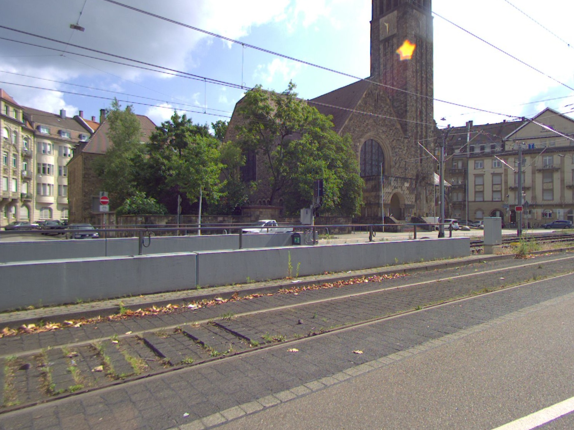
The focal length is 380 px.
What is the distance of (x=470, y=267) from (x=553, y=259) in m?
4.18

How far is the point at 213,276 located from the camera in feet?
23.8

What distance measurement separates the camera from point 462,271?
9.88m

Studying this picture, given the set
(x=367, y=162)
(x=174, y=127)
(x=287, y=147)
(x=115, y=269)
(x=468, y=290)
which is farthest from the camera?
(x=367, y=162)

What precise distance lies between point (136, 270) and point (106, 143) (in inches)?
1865

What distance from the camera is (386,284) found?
7.98 meters

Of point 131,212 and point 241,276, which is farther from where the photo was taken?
point 131,212

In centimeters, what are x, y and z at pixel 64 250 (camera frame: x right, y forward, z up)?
(-742, 1264, -112)

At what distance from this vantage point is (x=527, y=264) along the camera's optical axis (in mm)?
11158

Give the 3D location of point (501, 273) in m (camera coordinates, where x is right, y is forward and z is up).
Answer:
(5.36, 9.41, -1.40)

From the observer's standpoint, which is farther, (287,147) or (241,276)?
(287,147)

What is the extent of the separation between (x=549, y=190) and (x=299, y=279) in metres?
90.0

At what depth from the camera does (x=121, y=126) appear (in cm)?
4507

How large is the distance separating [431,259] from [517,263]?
2588 millimetres

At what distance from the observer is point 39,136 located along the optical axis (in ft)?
221

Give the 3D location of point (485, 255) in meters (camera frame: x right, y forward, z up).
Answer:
(6.74, 12.75, -1.30)

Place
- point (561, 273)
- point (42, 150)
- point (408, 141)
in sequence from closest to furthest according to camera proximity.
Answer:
point (561, 273), point (408, 141), point (42, 150)

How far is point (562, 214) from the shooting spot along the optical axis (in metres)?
77.8

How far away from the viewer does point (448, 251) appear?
12269mm

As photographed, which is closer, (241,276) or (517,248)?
(241,276)

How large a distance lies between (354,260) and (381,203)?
128 ft

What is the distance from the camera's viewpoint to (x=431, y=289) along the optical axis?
7475 millimetres

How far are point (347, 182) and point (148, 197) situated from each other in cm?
1930
